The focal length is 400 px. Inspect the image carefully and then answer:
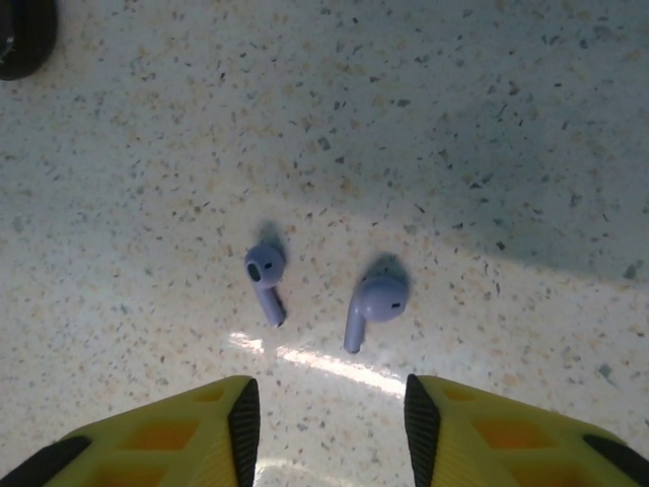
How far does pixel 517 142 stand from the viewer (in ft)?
0.370

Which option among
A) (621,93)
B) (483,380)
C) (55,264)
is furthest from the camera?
(55,264)

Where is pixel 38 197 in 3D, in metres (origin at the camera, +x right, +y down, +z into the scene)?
(-0.136, -0.024, 0.186)

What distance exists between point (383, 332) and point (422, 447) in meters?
0.063

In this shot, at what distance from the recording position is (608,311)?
11.5 cm

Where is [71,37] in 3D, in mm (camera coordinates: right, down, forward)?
(-102, -85, 158)

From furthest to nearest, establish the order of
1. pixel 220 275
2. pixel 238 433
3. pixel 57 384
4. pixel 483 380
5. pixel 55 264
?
pixel 57 384
pixel 55 264
pixel 220 275
pixel 483 380
pixel 238 433

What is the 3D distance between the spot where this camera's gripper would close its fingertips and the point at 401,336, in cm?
5.2

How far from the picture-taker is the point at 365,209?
0.133 m

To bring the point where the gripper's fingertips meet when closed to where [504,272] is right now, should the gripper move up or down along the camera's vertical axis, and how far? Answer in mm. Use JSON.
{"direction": "up", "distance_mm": 27}

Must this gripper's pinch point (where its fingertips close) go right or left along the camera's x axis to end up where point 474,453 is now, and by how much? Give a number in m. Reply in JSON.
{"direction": "right", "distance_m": 0.020}

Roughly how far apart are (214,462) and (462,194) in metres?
0.098

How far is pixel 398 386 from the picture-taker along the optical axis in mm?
144

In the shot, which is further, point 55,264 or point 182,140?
point 55,264

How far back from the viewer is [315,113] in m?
0.131

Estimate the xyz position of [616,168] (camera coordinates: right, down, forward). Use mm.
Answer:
(78, -21, 106)

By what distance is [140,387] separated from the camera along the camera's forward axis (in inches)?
7.55

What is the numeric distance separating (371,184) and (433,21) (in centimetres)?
5.0

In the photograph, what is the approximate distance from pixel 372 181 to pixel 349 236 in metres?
0.021

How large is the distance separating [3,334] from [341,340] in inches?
7.96

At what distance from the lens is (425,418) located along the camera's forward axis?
77 mm

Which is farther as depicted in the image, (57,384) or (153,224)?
(57,384)

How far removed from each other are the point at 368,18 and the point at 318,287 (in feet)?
0.292

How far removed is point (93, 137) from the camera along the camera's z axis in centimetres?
16.6

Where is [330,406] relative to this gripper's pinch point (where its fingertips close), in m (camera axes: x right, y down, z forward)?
(0.000, 0.028, 0.063)

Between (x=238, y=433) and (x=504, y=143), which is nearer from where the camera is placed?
(x=238, y=433)

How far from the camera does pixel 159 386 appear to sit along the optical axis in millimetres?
187
